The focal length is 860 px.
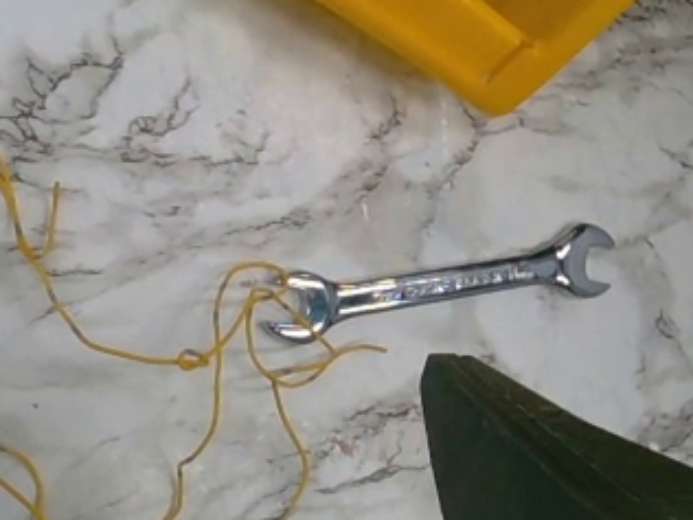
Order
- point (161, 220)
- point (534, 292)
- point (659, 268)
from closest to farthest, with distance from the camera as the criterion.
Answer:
point (161, 220), point (534, 292), point (659, 268)

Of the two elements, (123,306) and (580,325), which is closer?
(123,306)

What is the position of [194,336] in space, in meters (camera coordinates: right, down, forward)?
(-0.051, 0.025, 0.279)

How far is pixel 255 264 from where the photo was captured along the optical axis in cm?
29.0

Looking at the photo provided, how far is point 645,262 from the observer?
0.37 meters

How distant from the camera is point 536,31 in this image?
0.955 feet

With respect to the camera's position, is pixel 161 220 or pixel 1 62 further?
pixel 161 220

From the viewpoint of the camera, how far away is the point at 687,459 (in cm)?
38.3

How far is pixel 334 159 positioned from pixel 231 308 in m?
0.07

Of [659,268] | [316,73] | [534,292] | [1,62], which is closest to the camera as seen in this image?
[1,62]

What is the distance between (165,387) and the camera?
27.5 cm

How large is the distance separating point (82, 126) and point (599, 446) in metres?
0.20

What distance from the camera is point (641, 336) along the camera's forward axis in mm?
372

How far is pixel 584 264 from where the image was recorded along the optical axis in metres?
0.35

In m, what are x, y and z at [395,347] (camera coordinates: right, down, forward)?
(0.017, 0.032, 0.316)

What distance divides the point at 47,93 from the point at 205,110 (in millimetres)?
52

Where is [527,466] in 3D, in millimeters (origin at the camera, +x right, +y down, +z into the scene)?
(21, 25, 107)

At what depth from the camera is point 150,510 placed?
27.2cm

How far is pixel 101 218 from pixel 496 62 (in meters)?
0.14

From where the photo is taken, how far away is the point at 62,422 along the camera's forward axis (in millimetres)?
258

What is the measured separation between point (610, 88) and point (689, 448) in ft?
0.51

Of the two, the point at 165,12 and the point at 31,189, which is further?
the point at 165,12

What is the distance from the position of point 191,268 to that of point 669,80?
0.22 m
